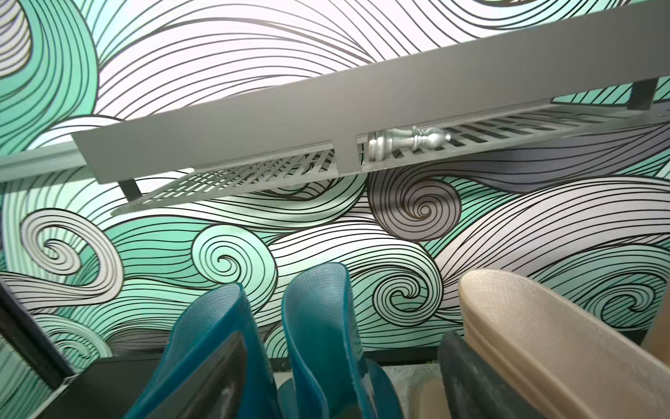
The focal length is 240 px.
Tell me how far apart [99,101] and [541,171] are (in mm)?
585

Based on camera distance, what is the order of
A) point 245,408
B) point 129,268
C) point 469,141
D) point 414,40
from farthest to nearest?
point 129,268 → point 414,40 → point 469,141 → point 245,408

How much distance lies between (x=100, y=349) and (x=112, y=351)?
0.97 inches

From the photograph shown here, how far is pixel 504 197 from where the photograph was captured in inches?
12.91

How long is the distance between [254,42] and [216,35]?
0.147 feet

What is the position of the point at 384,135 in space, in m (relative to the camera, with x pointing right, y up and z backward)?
(0.034, 0.047, -0.164)

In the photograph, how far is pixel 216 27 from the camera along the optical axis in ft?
0.901

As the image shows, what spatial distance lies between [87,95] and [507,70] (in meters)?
0.460

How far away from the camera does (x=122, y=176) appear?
0.582 feet

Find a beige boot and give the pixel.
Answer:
(546, 330)

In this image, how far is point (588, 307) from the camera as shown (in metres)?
0.368

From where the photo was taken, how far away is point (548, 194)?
0.320m

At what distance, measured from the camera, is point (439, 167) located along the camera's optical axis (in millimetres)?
322

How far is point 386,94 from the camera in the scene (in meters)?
0.145

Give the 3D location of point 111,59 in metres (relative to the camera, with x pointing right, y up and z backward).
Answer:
(-0.274, 0.171, -0.296)

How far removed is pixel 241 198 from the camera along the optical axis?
1.186ft

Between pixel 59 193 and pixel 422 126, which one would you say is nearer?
pixel 422 126

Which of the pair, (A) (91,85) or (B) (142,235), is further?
(B) (142,235)
